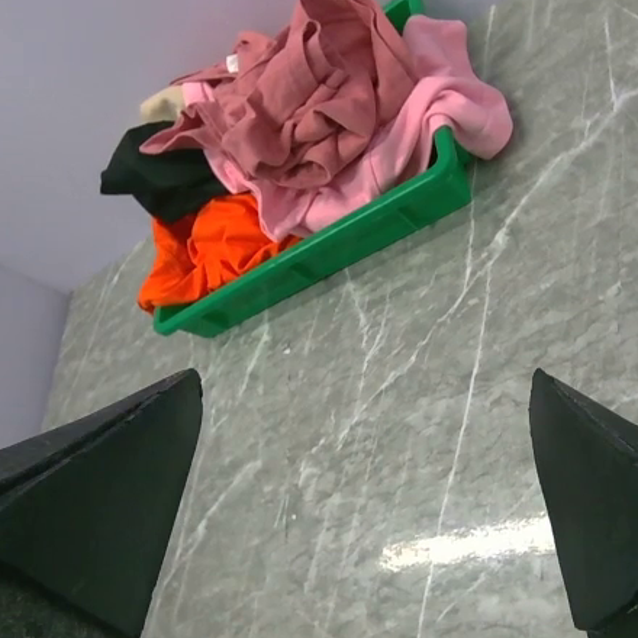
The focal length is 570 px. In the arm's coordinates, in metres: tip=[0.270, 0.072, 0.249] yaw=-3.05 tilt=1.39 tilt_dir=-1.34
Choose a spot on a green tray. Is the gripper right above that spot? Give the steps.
Green tray: pixel (418, 203)
Going straight down, the gripper lands at: (637, 504)
Gap right in the image ~ -0.118 m
Gap up in the image ~ 0.243 m
Image right, in the arm's axes = (cos(yaw), sin(yaw)) = (cos(-3.05), sin(-3.05)) = (-0.996, -0.091)
Image up, in the arm's axes = (-sin(yaw), cos(yaw)) = (0.091, -0.996)
Move = gap right * image right + gap up * image up = -0.118 * (-0.996, -0.091) + 0.243 * (0.091, -0.996) = (0.140, -0.231) m
Target = tip + move = (0.270, 0.072) + (0.140, -0.231) = (0.410, -0.159) m
Length of the move = sqrt(0.140**2 + (-0.231)**2) = 0.270 m
Lined up (within 0.02 m)? 0.270 >= 0.02, so no
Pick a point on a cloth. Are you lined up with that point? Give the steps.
Cloth: pixel (308, 99)
Going straight down, the gripper lands at: (637, 504)
Gap right in the image ~ -0.163 m
Gap up in the image ~ 0.314 m
Image right, in the arm's axes = (cos(yaw), sin(yaw)) = (cos(-3.05), sin(-3.05)) = (-0.996, -0.091)
Image up, in the arm's axes = (-sin(yaw), cos(yaw)) = (0.091, -0.996)
Move = gap right * image right + gap up * image up = -0.163 * (-0.996, -0.091) + 0.314 * (0.091, -0.996) = (0.191, -0.298) m
Target = tip + move = (0.270, 0.072) + (0.191, -0.298) = (0.461, -0.226) m
Length of the move = sqrt(0.191**2 + (-0.298)**2) = 0.354 m
Lined up (within 0.02 m)? 0.354 >= 0.02, so no
